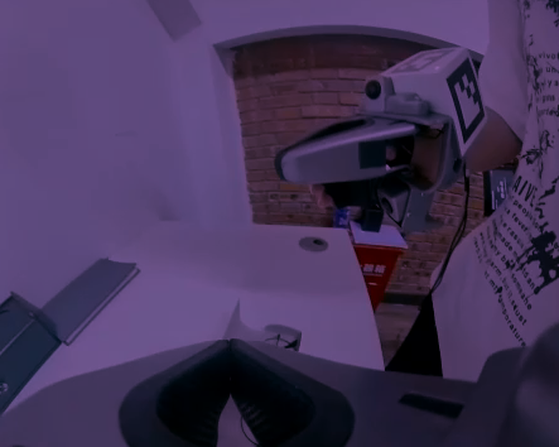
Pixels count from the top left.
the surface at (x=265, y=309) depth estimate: 30.9 cm
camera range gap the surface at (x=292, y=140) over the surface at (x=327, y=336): 75.9 cm
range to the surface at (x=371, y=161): 14.4 cm
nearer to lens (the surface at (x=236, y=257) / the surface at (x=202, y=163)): the surface at (x=236, y=257)
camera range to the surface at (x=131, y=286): 31.6 cm
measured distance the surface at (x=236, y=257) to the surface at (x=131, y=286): 25.7 cm
